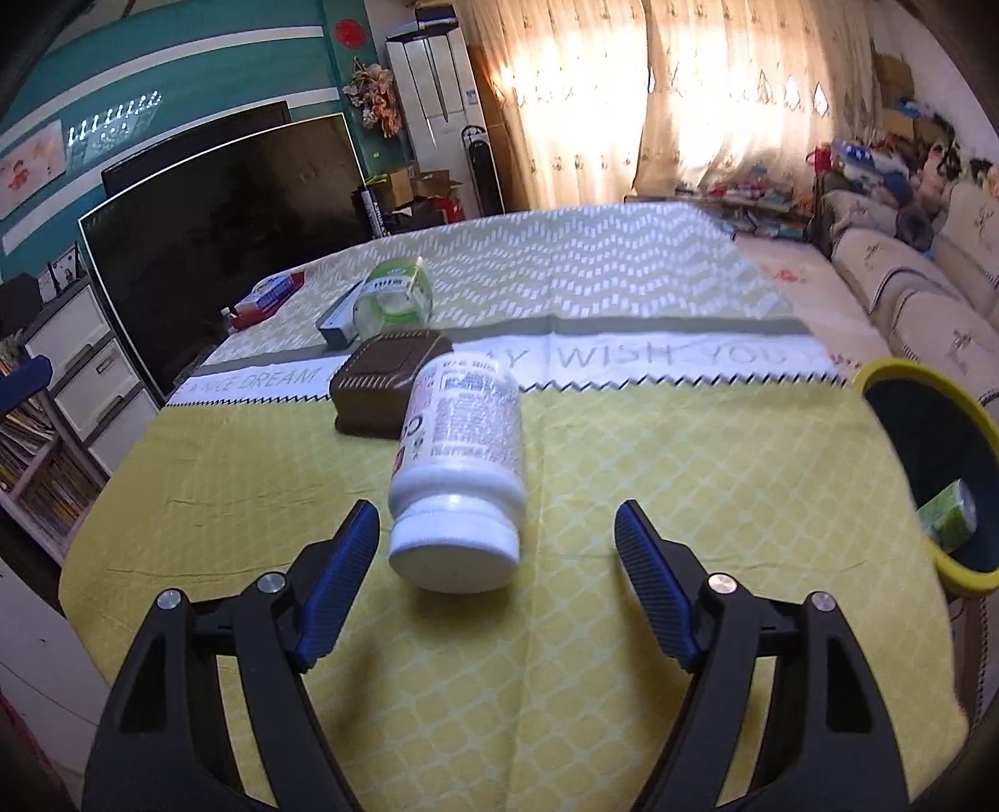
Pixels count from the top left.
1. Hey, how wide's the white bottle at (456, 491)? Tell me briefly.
Just about 37 millimetres.
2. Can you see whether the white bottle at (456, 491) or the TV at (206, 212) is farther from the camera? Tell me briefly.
It's the TV.
